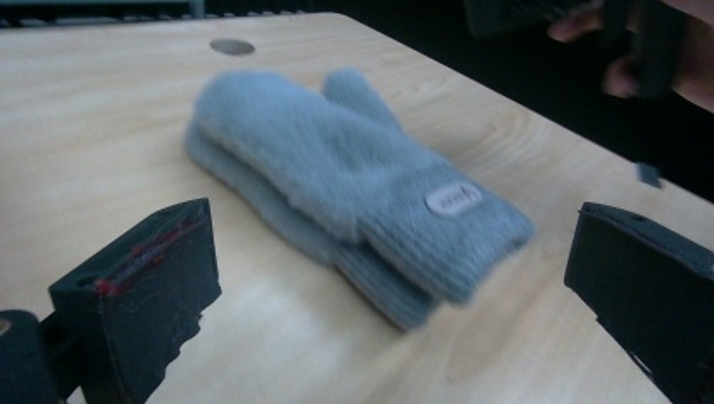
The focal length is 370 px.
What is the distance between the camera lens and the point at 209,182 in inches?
9.70

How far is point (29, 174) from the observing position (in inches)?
8.69

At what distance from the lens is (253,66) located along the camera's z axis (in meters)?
0.393

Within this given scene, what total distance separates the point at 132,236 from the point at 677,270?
100mm

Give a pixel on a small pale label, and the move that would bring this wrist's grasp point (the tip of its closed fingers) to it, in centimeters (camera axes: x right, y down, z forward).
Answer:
[453,199], offset (3.7, -0.9, 6.4)

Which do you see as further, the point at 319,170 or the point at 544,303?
the point at 544,303

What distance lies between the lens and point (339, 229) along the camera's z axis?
0.606ft

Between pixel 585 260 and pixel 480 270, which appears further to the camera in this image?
pixel 480 270

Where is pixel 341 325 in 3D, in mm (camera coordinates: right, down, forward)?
(-8, 63, 187)

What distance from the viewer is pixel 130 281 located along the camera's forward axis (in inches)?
2.37

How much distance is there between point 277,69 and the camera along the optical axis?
1.306ft

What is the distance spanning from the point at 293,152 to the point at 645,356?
167 millimetres

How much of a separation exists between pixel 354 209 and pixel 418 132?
0.659 feet

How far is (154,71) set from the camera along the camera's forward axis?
0.343 meters

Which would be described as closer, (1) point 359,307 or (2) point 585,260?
(2) point 585,260

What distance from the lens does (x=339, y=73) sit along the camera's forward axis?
25.2 centimetres

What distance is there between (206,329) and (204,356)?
0.013m

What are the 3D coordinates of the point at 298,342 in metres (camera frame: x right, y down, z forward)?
(-0.028, 0.068, 0.176)
